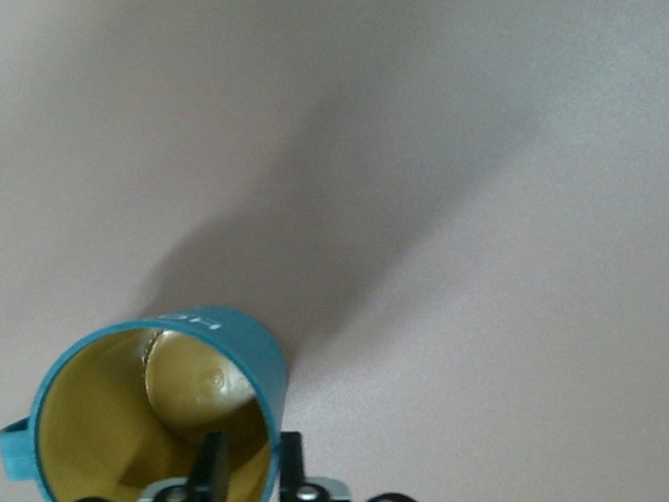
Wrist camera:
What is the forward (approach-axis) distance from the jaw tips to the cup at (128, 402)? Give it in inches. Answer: 2.4 in
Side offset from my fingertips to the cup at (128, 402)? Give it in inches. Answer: Left by 2.4 in
